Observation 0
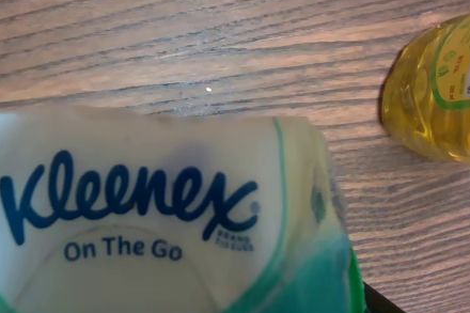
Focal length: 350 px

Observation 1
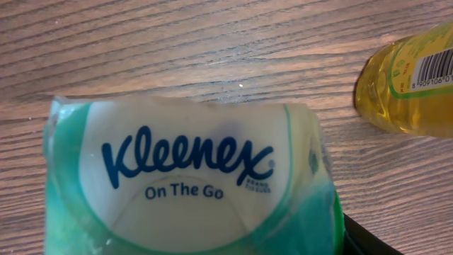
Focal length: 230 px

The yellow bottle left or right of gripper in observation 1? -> right
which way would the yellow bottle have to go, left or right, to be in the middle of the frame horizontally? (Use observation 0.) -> left
